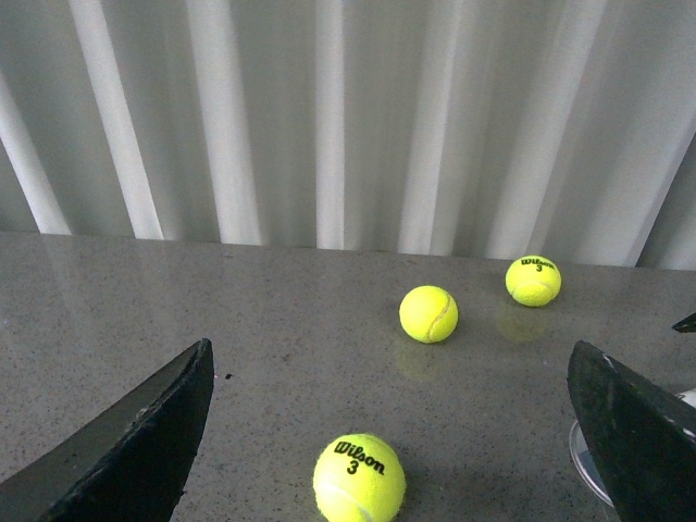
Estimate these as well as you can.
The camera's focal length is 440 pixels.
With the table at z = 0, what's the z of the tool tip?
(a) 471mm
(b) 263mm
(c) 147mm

b

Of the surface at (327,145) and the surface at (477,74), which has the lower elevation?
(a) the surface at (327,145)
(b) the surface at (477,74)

a

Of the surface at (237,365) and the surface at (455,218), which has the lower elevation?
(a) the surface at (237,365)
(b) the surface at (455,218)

a

